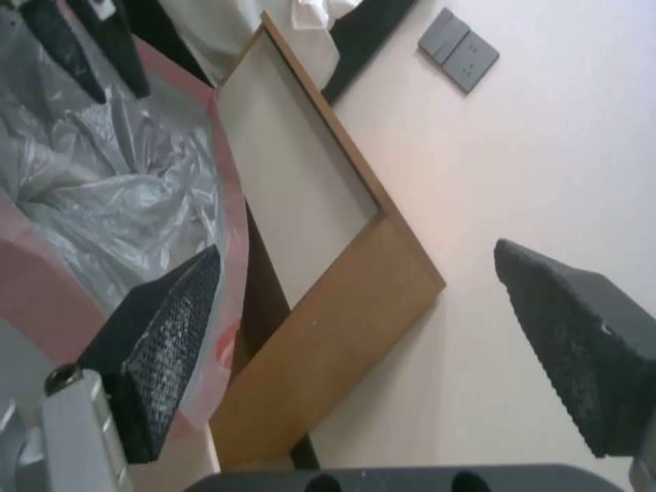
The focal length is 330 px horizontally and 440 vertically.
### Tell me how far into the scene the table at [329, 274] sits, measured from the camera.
40.3 cm

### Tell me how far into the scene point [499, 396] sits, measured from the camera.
55.7 cm

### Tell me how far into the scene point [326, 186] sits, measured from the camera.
44.4 cm

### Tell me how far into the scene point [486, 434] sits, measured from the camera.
55.4 cm

